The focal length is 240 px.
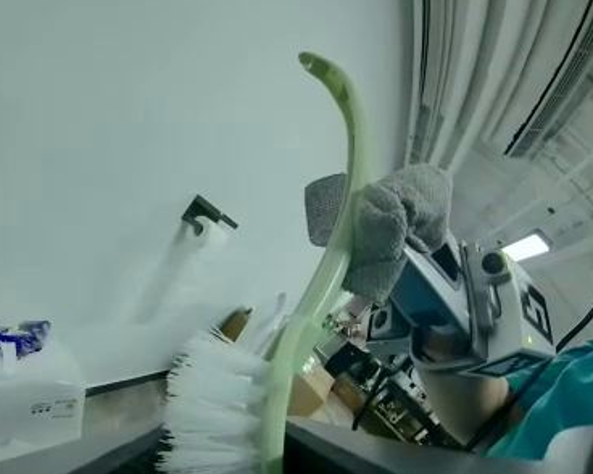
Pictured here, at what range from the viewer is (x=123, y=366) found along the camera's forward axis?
0.864 m

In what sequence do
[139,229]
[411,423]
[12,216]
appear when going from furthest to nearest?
[411,423], [139,229], [12,216]

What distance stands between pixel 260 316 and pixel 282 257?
0.517 metres

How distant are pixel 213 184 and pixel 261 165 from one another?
233 millimetres

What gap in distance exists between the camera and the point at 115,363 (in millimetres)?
804

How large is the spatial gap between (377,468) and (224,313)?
1527 millimetres

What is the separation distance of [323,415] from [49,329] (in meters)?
3.162

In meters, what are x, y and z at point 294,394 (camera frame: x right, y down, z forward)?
(0.033, 0.966, 1.333)

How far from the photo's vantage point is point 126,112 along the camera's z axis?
45.3 cm

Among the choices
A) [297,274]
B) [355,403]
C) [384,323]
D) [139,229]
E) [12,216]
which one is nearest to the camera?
[384,323]

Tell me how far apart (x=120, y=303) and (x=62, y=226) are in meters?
0.396

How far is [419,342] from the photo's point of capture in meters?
0.197

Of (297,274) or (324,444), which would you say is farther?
(297,274)

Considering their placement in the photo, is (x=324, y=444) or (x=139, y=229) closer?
(x=324, y=444)

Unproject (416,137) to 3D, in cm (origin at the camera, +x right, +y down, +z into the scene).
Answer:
(104.1, -86.4, 213.2)

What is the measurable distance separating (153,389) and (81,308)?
92.4 centimetres

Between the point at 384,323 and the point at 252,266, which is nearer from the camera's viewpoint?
the point at 384,323

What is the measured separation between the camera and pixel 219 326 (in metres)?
1.501

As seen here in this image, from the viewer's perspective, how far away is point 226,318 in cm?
150.2

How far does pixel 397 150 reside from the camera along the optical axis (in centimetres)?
221.5

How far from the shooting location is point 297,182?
1.249m

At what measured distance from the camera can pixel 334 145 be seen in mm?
1334

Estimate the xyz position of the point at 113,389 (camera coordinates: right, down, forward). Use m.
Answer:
(-0.952, 0.792, 0.871)
